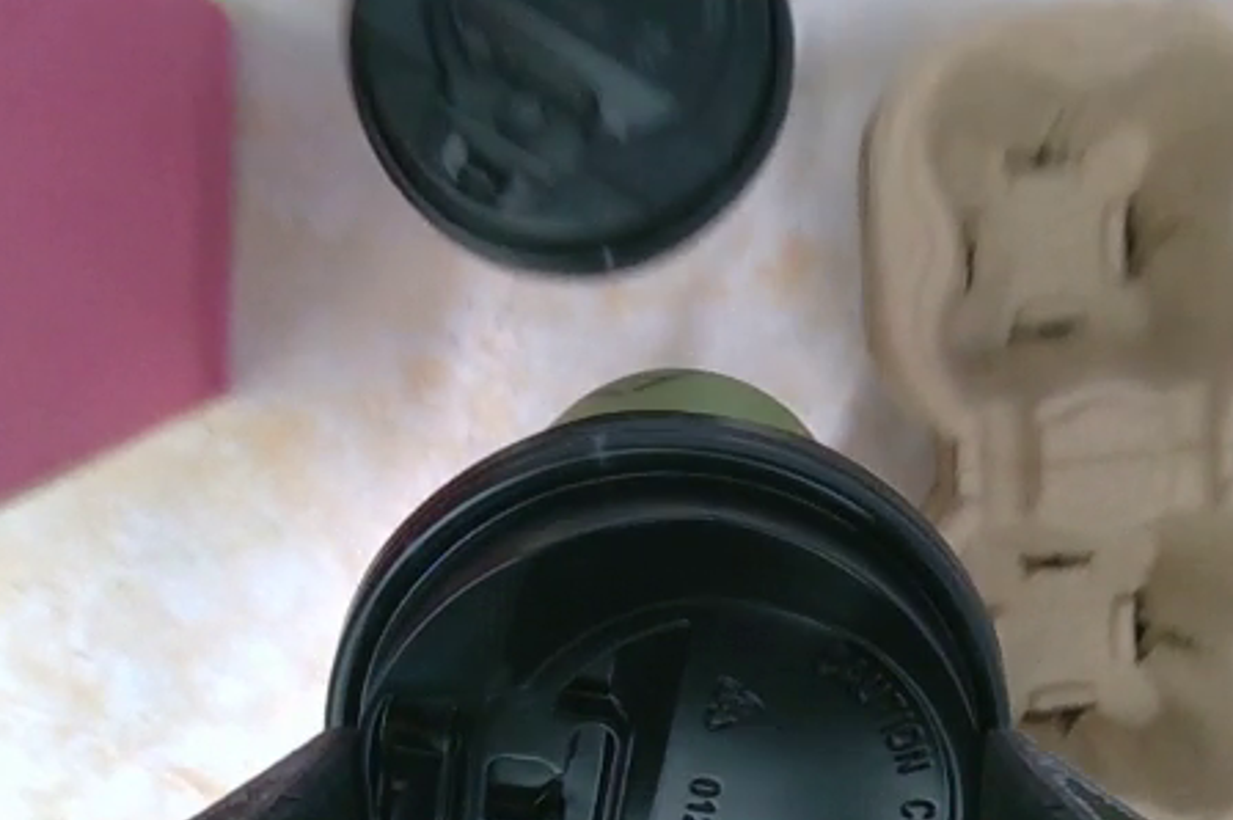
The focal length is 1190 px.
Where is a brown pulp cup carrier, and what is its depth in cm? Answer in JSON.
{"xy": [1085, 141], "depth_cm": 31.4}
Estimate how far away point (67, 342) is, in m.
0.25
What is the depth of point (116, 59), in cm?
25.5
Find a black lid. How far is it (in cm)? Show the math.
Location: (568, 37)
Edge pixels: (356, 93), (788, 93)
Apparent size = 788 - 356 = 432 px
Real size: about 8.5 cm
Distance from the camera = focal length * real size / apparent size = 1190 * 8.5 / 432 = 23.4 cm
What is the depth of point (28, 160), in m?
0.22
